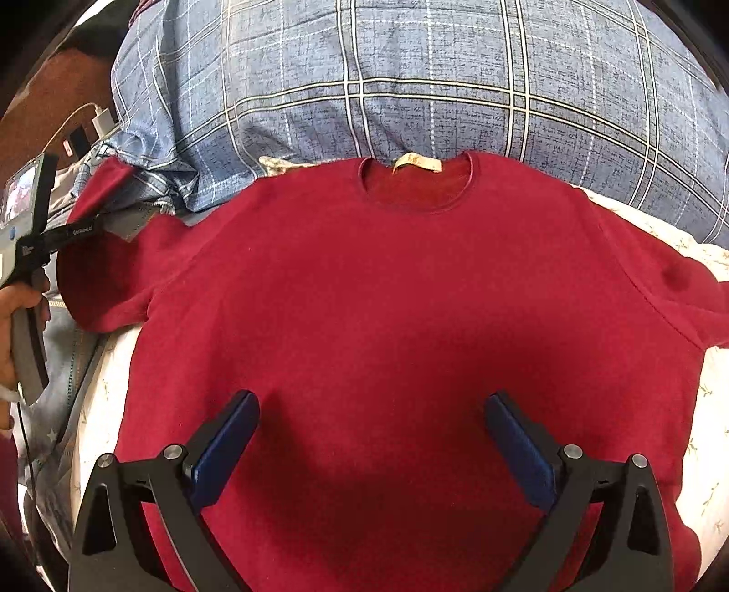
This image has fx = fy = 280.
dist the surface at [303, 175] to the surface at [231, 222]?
That's roughly 84mm.

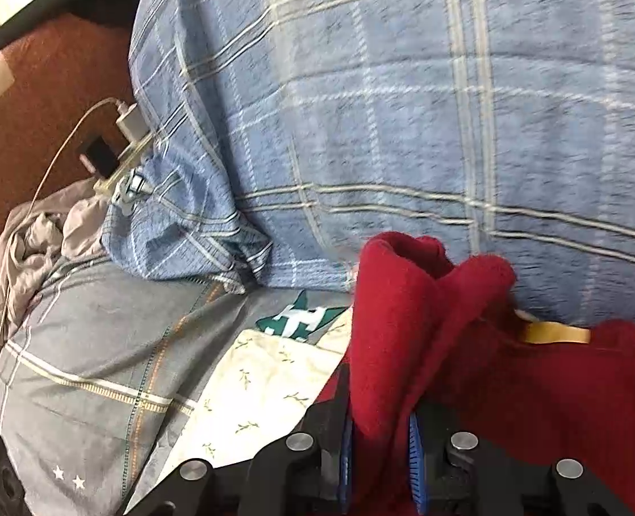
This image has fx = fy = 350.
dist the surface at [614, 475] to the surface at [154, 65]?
That's roughly 553mm.

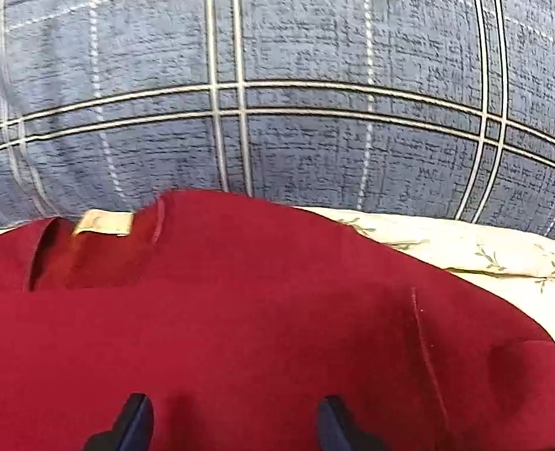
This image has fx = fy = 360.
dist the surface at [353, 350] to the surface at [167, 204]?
That's roughly 139mm.

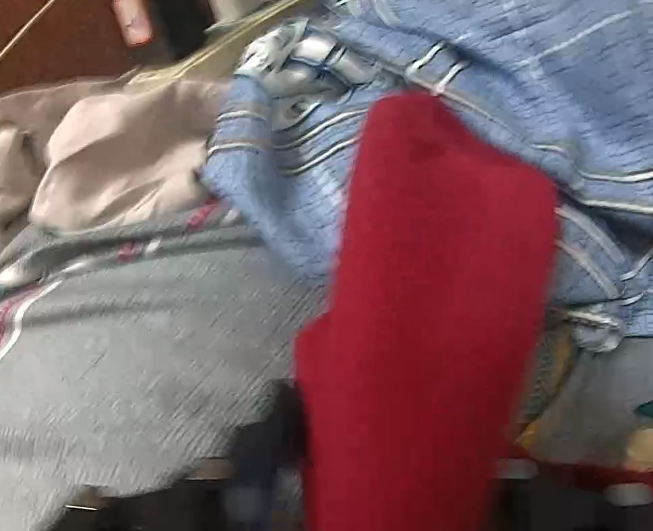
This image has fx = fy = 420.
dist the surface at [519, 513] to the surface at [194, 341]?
That's roughly 100mm.

